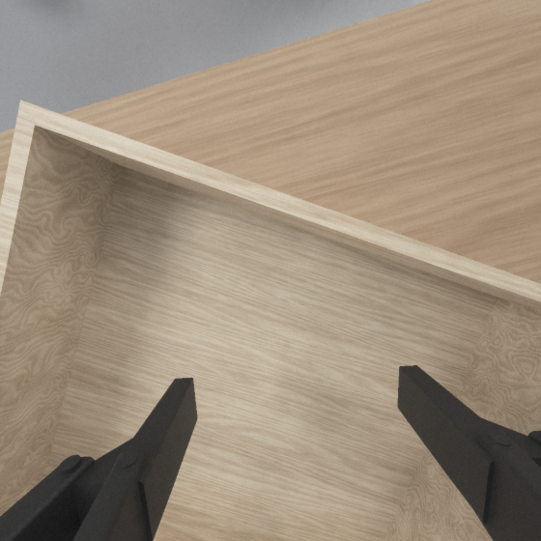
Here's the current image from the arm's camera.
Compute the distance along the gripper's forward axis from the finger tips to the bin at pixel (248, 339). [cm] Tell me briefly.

Around 6.4 centimetres forward.

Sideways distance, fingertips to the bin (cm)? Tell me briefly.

About 2.5 centimetres left.

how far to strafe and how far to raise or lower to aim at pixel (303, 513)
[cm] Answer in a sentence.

Move the gripper 1.5 centimetres right and 14.4 centimetres down.

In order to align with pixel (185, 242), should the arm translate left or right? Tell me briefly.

Left, no doubt.

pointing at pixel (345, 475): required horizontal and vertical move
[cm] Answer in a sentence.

Adjust 4.5 centimetres right and 11.1 centimetres down.

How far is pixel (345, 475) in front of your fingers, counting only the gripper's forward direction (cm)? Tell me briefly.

Something like 5.9 centimetres.

